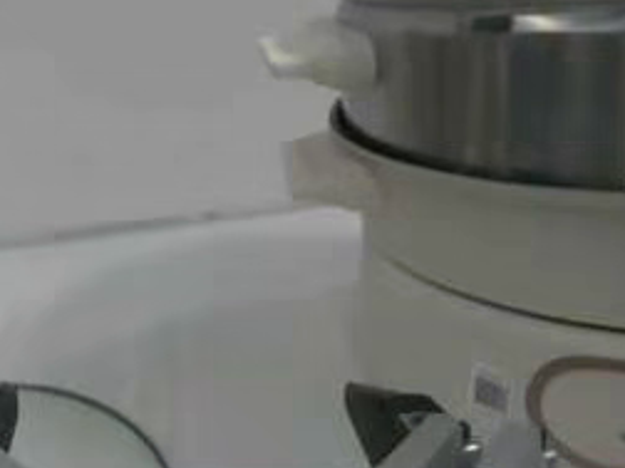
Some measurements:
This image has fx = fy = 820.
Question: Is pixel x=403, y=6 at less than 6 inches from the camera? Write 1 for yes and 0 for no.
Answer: 0

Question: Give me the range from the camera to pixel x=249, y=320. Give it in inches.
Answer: 22.0 inches

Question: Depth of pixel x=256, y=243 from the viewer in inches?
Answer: 26.7 inches

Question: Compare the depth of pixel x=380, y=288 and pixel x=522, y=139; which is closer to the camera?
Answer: pixel x=522, y=139

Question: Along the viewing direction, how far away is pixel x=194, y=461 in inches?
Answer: 16.6 inches

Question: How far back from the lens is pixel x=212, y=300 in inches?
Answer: 23.0 inches

